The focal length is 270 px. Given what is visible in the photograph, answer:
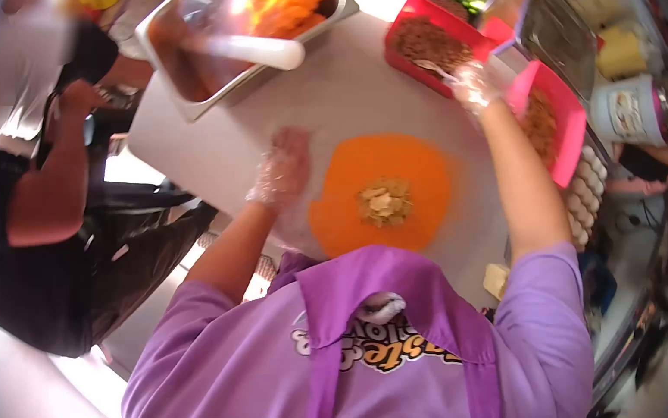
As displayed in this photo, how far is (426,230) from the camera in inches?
20.47

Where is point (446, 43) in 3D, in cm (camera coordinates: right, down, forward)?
(23.4, -33.7, 42.7)

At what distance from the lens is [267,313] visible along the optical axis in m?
0.228

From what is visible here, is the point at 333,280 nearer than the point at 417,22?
Yes

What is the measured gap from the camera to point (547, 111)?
41.5cm

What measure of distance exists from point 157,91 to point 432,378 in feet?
2.187

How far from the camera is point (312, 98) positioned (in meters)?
0.466

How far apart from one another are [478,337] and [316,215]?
14.37 inches

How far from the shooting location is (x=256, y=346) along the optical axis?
19.2cm

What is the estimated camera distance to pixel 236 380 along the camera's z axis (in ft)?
0.519

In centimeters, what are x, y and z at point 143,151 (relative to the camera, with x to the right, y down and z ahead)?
(-43.1, -13.1, 47.8)

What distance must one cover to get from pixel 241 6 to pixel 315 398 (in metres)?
0.506

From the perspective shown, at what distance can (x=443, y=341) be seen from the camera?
0.188 metres

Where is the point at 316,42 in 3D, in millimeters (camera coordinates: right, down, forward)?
(-32, -325, 445)

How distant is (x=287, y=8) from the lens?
0.314m

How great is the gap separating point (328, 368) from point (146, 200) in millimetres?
925

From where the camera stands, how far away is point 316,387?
0.159 m

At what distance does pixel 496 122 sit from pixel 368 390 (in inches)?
13.92

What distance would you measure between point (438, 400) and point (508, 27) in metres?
0.964
